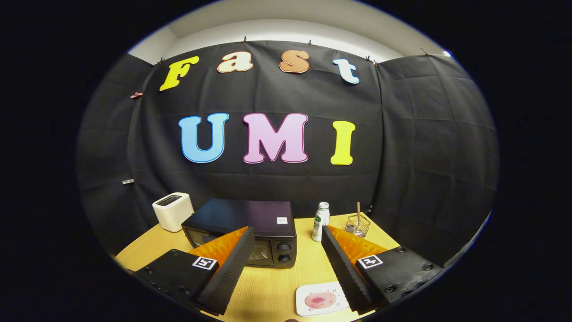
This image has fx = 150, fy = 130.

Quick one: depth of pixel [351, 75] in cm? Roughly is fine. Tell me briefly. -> About 82 cm from the camera.
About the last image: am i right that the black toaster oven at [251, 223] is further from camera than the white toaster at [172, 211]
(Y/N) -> N
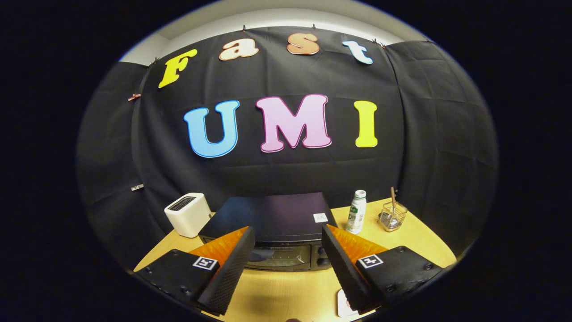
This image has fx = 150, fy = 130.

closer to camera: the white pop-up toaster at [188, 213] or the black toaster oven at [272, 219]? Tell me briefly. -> The black toaster oven sits closer.
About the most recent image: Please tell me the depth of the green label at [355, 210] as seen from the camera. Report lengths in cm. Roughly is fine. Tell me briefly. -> 43 cm or so.
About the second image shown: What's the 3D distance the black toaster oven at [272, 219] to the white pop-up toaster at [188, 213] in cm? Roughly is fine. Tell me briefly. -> 37 cm
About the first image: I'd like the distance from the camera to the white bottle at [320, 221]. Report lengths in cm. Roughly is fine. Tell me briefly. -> Approximately 50 cm.
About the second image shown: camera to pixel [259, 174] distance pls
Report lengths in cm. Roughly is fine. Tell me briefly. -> 73 cm, roughly.
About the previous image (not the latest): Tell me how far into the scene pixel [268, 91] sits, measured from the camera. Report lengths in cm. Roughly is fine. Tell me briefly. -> About 75 cm from the camera.
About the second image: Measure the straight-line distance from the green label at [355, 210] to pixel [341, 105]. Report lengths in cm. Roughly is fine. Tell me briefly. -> 61 cm or so.
